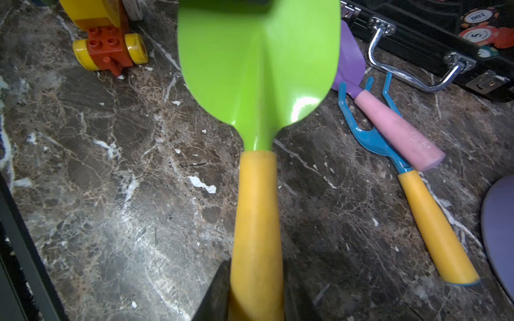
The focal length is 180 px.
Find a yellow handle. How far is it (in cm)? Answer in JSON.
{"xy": [257, 211], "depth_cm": 7.1}
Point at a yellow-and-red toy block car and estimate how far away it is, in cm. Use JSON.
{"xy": [109, 48], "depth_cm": 17.8}
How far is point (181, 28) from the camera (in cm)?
7.6
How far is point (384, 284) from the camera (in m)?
0.171
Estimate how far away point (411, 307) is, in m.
0.168
